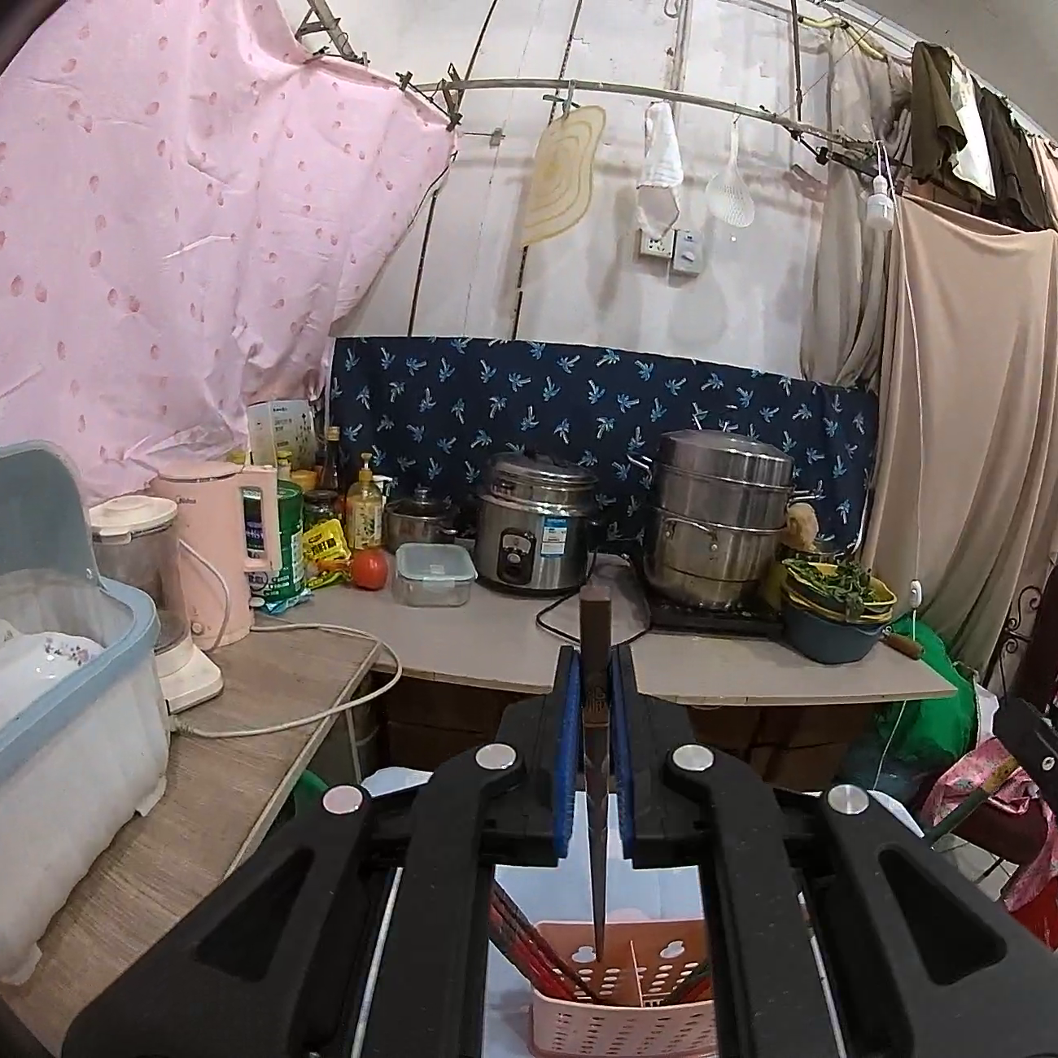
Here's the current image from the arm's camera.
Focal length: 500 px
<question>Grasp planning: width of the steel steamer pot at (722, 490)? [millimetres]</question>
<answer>268 millimetres.</answer>
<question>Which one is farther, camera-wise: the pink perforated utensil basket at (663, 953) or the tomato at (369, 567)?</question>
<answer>The tomato.</answer>
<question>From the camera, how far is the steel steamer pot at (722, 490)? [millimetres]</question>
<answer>879 millimetres.</answer>
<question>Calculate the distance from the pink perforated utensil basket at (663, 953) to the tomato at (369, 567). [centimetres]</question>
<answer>83.4 centimetres.</answer>
